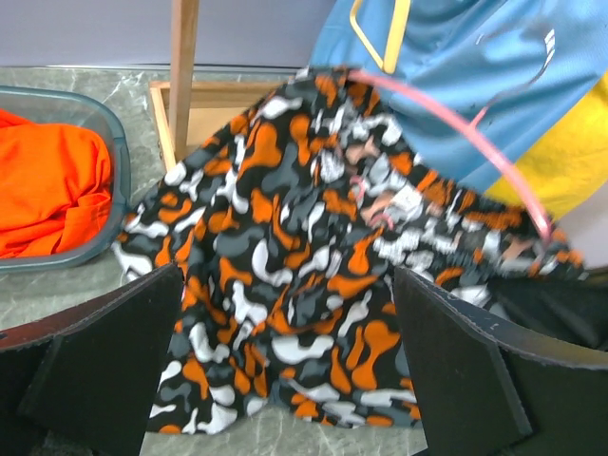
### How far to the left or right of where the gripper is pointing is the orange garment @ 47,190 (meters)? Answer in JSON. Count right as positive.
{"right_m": -0.294}

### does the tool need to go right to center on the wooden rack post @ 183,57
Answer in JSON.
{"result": false}

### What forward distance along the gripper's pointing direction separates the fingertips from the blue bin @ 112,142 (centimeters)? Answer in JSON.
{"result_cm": 31.7}

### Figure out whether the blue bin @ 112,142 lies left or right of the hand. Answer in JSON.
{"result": "left"}

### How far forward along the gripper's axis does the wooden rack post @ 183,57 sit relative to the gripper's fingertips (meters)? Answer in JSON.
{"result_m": 0.319}

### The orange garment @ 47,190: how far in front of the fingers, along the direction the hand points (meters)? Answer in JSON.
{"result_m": 0.223}

